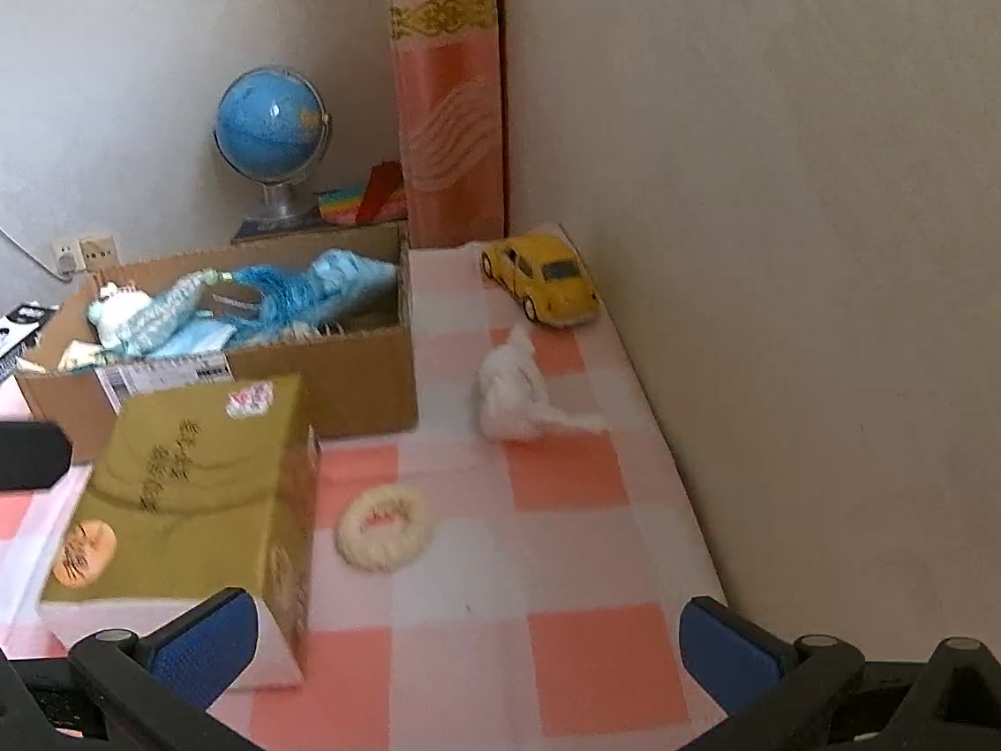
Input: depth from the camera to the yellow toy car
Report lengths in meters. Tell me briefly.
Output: Close to 0.422 m.
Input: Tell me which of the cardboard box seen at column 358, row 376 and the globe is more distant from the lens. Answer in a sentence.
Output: That would be the globe.
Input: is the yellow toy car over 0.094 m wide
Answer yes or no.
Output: No.
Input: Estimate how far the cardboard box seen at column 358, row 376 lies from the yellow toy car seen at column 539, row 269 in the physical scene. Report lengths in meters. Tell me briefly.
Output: About 0.163 m.
